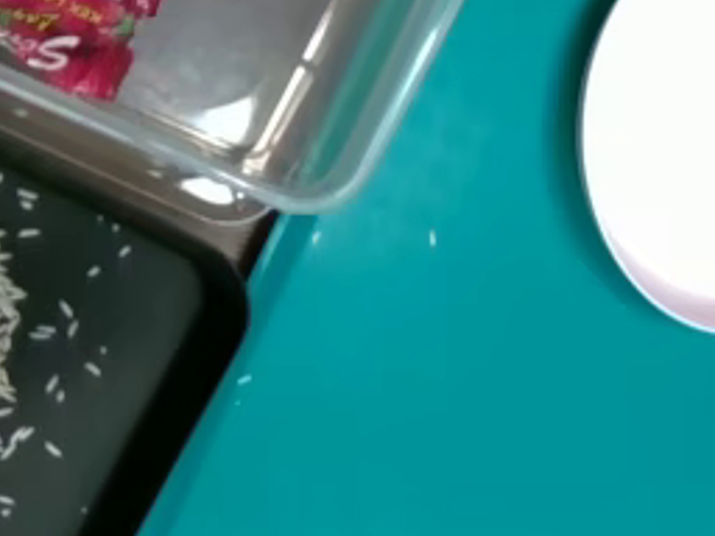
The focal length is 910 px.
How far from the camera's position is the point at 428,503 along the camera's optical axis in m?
0.389

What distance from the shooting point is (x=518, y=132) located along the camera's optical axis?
37.7cm

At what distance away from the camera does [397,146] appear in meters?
0.363

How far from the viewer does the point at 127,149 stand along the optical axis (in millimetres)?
335

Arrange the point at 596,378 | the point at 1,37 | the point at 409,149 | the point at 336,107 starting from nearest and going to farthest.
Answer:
the point at 1,37, the point at 336,107, the point at 409,149, the point at 596,378

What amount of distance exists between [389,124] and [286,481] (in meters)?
0.176

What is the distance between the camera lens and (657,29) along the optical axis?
38.0 centimetres

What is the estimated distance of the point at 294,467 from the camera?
0.370 m

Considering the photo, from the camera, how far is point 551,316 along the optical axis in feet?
1.292

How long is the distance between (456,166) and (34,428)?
18.9 cm

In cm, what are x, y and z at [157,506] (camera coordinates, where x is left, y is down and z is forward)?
(7.4, 9.0, 35.2)

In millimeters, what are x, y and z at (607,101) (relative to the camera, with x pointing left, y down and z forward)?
(-106, -70, 375)

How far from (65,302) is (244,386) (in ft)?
0.238

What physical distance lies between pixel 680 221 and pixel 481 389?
11.8 centimetres

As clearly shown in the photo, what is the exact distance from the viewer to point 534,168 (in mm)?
382

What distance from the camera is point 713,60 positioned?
39.3cm

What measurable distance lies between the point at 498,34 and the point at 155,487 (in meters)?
0.222

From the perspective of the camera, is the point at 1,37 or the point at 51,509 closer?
the point at 1,37

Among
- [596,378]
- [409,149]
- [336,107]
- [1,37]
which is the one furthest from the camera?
[596,378]

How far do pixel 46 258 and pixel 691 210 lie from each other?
0.270 m

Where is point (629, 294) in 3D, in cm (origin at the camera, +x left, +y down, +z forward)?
(-12.4, 1.2, 40.3)

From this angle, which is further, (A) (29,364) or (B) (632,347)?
(B) (632,347)
